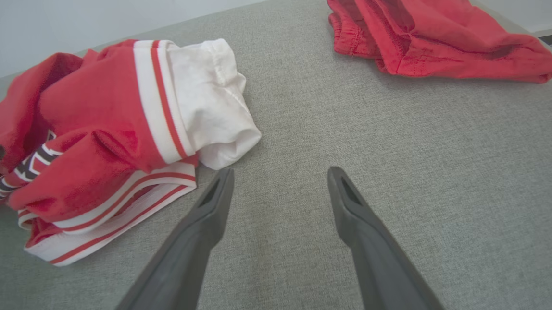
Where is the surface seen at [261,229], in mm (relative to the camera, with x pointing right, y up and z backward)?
(-10, -50, -156)

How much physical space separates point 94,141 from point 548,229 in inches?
10.72

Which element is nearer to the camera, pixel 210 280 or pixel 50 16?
pixel 210 280

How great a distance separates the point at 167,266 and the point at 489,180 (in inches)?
7.56

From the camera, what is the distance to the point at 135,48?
0.145 meters

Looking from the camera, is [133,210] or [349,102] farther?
[349,102]

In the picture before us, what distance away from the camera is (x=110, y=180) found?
0.446ft

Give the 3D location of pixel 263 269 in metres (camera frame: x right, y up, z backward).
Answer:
(-0.008, -0.072, -0.143)

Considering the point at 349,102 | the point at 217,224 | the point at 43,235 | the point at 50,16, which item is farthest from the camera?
the point at 50,16

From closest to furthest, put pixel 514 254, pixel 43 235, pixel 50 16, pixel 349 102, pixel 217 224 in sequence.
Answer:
pixel 217 224 → pixel 514 254 → pixel 43 235 → pixel 349 102 → pixel 50 16

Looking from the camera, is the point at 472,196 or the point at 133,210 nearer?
the point at 472,196

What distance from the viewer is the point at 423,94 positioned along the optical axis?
0.192 metres

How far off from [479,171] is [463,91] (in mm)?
78

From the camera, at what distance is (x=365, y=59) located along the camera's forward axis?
22.9 centimetres

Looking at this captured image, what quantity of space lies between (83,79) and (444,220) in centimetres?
23.9

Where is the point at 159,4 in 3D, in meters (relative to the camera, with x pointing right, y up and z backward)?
(-0.248, 0.324, -0.523)

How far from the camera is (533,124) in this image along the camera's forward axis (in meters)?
0.162

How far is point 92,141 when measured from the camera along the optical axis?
131mm

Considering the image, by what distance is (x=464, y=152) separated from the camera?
15.9 centimetres

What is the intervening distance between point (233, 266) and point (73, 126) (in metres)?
0.137

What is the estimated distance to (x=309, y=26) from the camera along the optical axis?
28.8 centimetres

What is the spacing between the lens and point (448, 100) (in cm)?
18.6

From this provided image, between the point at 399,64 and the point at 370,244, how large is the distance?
168mm
